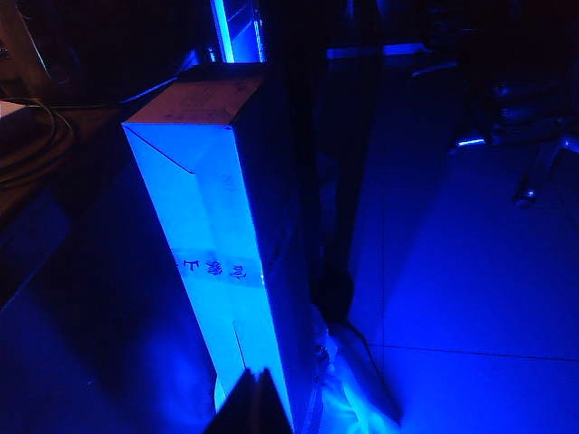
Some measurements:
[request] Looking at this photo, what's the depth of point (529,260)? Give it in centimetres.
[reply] Roughly 118.9 cm from the viewpoint.
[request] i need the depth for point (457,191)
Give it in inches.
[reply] The camera is 58.4 in from point (457,191).
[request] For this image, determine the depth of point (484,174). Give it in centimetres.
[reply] Depth: 153.8 cm.
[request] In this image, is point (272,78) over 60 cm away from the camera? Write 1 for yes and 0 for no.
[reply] 0
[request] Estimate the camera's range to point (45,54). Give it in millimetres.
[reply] Roughly 489 mm.
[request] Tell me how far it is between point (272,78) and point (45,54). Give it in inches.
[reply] Just about 10.9 in.
